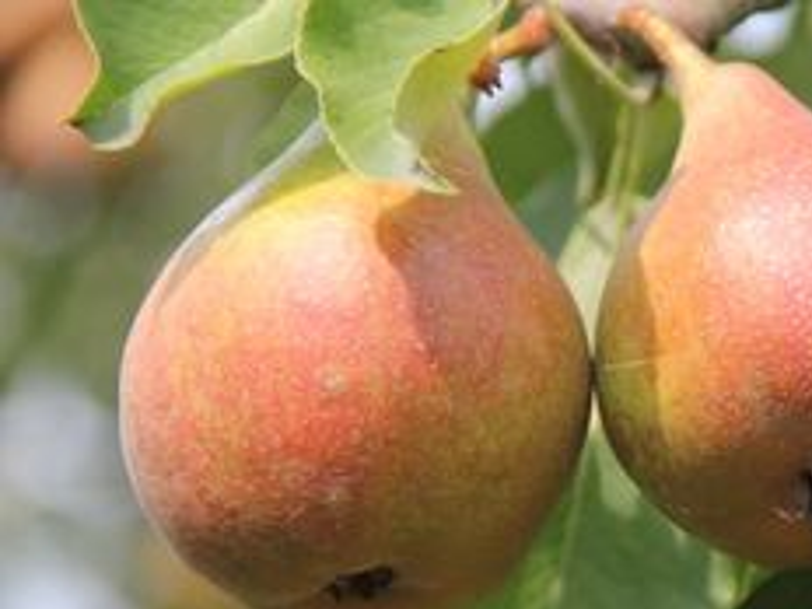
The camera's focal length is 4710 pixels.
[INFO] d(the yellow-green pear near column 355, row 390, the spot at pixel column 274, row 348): 1.3 cm.
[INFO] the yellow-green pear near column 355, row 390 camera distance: 62.8 cm.
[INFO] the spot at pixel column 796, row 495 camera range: 64.3 cm.
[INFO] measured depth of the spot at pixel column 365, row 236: 64.1 cm.
